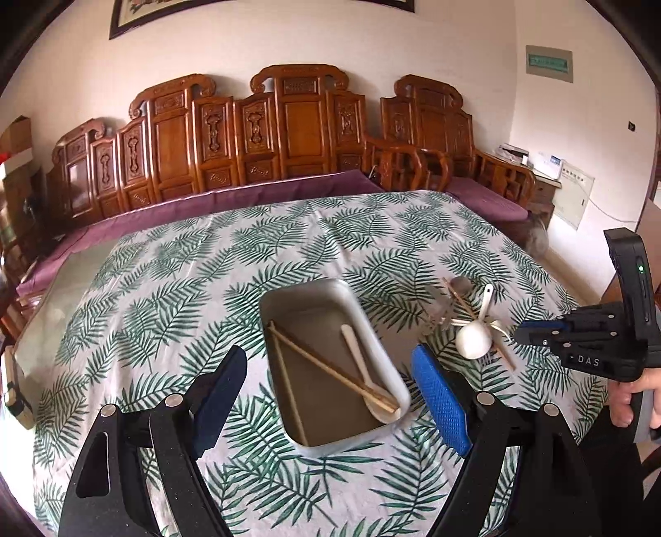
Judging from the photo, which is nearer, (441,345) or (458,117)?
(441,345)

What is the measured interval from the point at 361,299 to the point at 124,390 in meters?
0.389

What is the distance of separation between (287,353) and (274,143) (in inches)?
46.24

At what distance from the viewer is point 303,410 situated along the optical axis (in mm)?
255

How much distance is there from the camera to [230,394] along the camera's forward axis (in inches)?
3.80

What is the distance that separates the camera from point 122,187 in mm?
989

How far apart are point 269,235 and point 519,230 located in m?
1.292

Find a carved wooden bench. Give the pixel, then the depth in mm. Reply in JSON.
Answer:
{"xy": [289, 136], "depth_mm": 1154}

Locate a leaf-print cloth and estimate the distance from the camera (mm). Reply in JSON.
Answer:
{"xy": [165, 298], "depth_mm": 389}

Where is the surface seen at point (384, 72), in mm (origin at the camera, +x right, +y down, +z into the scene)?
(318, -1217, 1082)

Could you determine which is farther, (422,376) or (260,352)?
(260,352)

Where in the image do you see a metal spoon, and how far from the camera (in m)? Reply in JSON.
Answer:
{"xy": [459, 285], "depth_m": 0.407}

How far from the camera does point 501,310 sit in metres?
0.375

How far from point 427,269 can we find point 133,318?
55.1 cm

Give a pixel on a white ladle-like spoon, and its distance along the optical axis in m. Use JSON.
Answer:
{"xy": [475, 339], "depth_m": 0.303}

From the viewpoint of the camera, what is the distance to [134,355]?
0.290 metres

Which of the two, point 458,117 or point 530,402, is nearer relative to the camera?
point 530,402

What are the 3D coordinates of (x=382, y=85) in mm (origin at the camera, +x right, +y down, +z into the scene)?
(303, -1136, 1130)

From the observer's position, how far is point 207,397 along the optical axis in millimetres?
77

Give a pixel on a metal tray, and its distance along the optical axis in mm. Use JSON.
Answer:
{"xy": [308, 287], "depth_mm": 346}

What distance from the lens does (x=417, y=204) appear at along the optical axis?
2.338 ft

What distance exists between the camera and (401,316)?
0.370 metres
